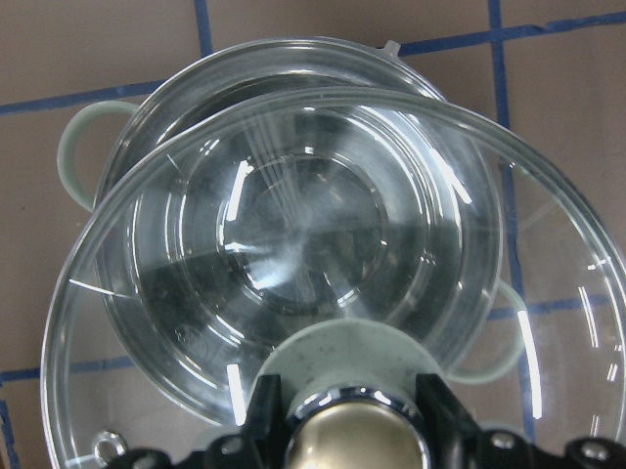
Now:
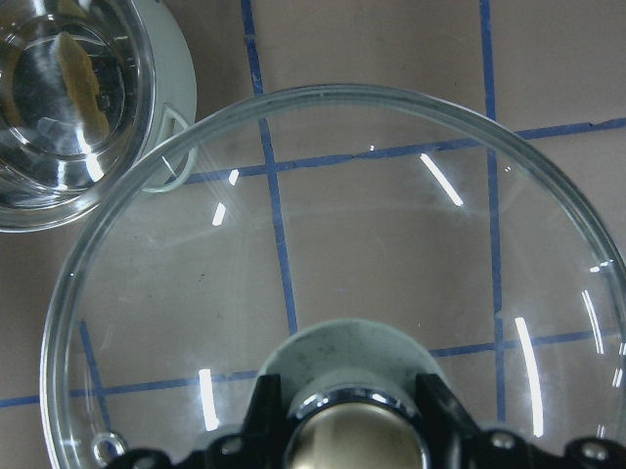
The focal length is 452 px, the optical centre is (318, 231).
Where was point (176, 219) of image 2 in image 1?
hidden
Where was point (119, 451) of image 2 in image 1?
moved
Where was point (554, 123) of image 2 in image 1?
out of view
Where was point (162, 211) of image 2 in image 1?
hidden
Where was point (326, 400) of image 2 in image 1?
moved
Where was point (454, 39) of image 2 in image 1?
out of view
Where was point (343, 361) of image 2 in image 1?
moved
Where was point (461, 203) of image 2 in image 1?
out of view
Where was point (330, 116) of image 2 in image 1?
hidden
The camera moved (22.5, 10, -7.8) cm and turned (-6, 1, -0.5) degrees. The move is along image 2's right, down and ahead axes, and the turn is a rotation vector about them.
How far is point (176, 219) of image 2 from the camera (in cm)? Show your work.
Match in image 1: hidden, so can't triangulate
Depth ≈ 47.6 cm
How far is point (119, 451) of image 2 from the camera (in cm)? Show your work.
Match in image 1: it moved, so can't triangulate
Depth ≈ 18.4 cm
